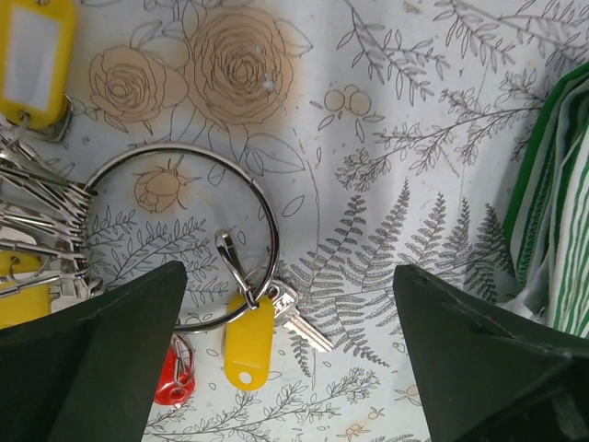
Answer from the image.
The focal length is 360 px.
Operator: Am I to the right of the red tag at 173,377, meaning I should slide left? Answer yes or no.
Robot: yes
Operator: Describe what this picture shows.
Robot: A dark two-fingered gripper is over a surface printed with flowers and ferns, where a large metal ring holds keys with yellow and red tags, and a green and white striped cloth lies at the right.
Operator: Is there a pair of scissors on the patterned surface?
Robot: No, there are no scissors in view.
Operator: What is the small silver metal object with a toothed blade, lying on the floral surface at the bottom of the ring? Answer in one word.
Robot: Key
